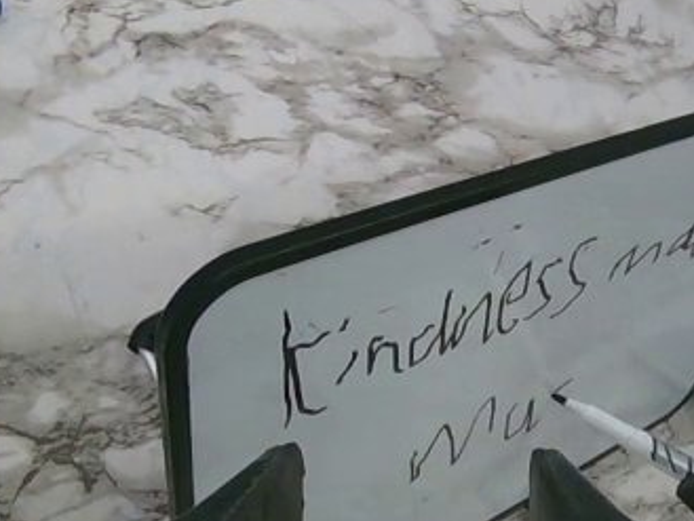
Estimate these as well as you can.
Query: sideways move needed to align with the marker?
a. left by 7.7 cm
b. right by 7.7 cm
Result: b. right by 7.7 cm
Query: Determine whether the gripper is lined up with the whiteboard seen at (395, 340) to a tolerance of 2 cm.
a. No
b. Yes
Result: a. No
